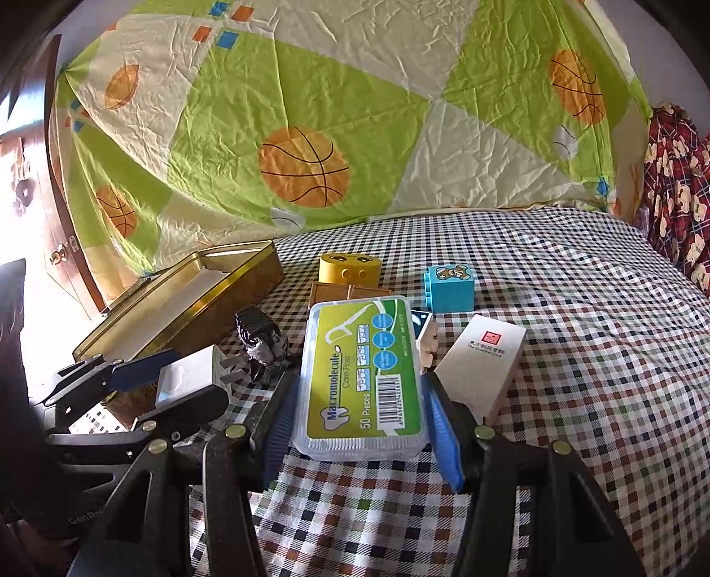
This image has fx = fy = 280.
**Estimate how far from the lens the surface at (500, 213) is.**
413 mm

**Estimate how far from the lens the surface at (359, 389) is.**
101 mm

**Estimate how far from the lens the surface at (453, 147) is.**
391 mm

**Estimate how far from the lens the surface at (370, 324) is.**
125 mm

**Estimate how far from the lens the surface at (380, 177) is.**
434 mm

**Estimate how far from the lens the surface at (441, 496) is.**
101 mm

**So how far away from us is the surface at (461, 262) in this picture?**
306 mm

